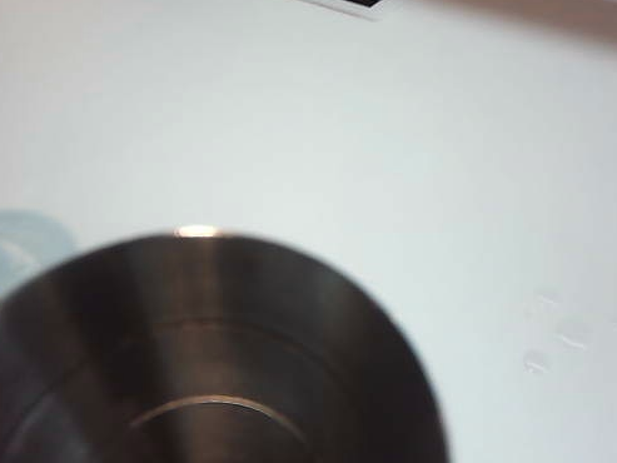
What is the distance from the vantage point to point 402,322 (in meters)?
0.21

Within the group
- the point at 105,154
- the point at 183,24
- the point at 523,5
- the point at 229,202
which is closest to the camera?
the point at 229,202

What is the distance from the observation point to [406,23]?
0.38 meters

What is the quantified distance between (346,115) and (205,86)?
0.08 meters

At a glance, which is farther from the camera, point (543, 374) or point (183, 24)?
point (183, 24)

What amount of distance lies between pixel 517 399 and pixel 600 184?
12.5 centimetres

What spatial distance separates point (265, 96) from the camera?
1.020ft

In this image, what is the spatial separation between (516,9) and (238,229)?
0.28m

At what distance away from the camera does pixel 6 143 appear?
0.28 meters

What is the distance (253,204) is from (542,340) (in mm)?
125

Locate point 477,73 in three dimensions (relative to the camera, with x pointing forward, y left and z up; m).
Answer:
(0.331, -0.097, 0.091)

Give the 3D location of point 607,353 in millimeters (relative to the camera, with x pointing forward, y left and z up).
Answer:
(198, -101, -41)

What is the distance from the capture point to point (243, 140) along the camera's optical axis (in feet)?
0.93

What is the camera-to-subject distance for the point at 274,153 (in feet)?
0.90

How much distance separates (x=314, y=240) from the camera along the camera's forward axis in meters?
0.23

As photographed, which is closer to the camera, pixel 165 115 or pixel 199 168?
pixel 199 168

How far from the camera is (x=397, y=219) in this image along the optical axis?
0.797 feet

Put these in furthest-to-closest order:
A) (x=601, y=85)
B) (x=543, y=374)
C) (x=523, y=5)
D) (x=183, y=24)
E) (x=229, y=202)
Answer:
1. (x=523, y=5)
2. (x=183, y=24)
3. (x=601, y=85)
4. (x=229, y=202)
5. (x=543, y=374)

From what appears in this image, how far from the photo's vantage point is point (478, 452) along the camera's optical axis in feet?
0.57

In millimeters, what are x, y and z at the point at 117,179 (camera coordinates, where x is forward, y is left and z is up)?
(259, 88, 24)

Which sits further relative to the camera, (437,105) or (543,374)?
(437,105)

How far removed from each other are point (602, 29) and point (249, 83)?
0.23m

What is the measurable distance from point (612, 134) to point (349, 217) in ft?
0.48
